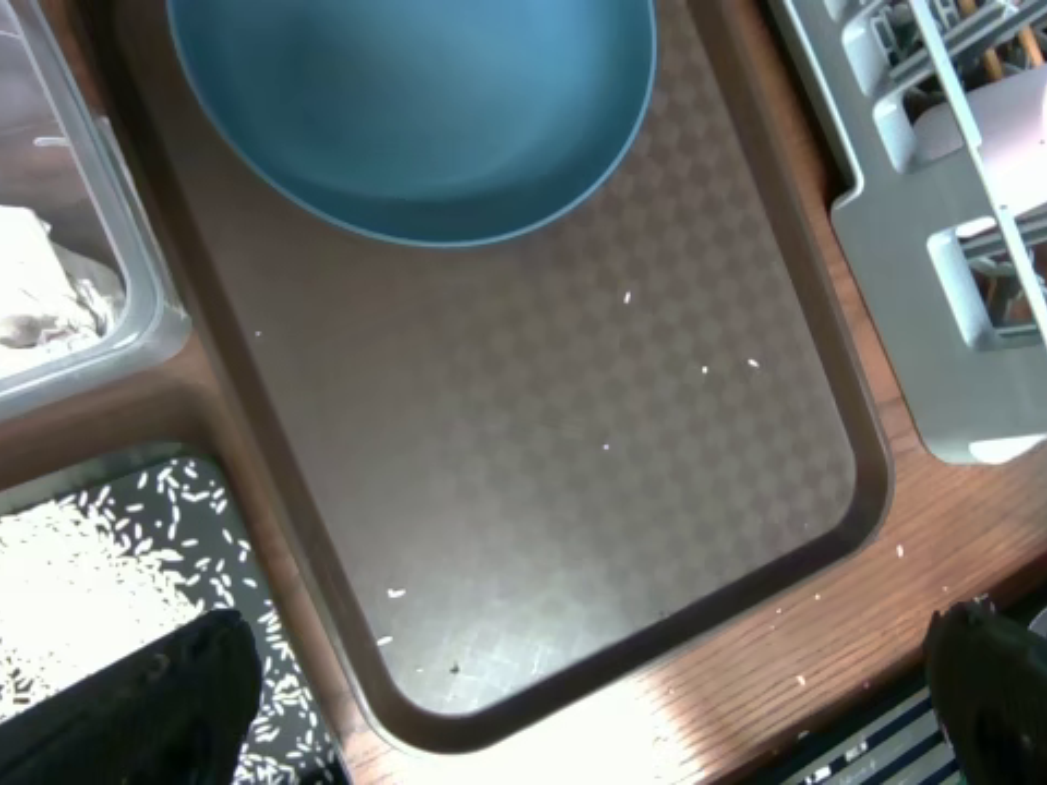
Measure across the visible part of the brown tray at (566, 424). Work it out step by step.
Real size ~ 29.7 cm
Opposite edges: (238, 392), (783, 177)
Size in the image = sqrt((783 - 238)**2 + (392 - 177)**2) = 586 px
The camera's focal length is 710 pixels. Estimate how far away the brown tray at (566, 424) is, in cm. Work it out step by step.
Distance = focal length * real size / size in the image = 710 * 29.7 / 586 = 36.0 cm
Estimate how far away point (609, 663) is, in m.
0.355
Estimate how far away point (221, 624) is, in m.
0.088
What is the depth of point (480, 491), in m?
0.343
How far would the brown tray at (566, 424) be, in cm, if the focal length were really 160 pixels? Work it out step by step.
Distance = focal length * real size / size in the image = 160 * 29.7 / 586 = 8.1 cm
